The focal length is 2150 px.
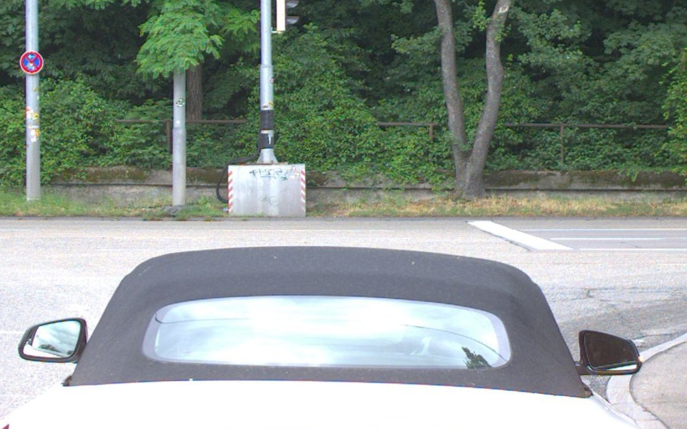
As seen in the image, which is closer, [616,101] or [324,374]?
[324,374]

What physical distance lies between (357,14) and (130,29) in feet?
15.0

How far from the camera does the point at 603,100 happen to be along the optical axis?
41252 millimetres

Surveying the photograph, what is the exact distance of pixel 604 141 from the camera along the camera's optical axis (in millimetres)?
41657

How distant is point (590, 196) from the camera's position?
40.9 meters

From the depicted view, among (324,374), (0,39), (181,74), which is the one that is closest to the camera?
(324,374)

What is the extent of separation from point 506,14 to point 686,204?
624cm

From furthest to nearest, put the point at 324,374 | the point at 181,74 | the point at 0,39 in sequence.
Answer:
the point at 0,39 → the point at 181,74 → the point at 324,374

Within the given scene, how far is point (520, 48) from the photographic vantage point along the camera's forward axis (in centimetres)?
4491

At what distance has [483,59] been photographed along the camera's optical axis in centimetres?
4311

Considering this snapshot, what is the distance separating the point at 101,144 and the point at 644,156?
10.5 m

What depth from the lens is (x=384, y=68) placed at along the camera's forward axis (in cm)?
4294

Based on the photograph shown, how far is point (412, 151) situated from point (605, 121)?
3.78 metres

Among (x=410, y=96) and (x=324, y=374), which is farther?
(x=410, y=96)

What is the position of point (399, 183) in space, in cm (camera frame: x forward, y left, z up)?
(4093, -106, 58)

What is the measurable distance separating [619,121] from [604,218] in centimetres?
297

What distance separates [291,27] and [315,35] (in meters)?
3.73

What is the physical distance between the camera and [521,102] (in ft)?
136

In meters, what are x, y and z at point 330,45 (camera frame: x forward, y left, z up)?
(41.38, 0.24, 3.22)

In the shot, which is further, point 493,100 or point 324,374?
point 493,100

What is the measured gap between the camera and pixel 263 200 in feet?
129

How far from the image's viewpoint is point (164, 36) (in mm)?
47216

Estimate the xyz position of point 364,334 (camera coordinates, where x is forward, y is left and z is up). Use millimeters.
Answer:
(4981, -49, -277)
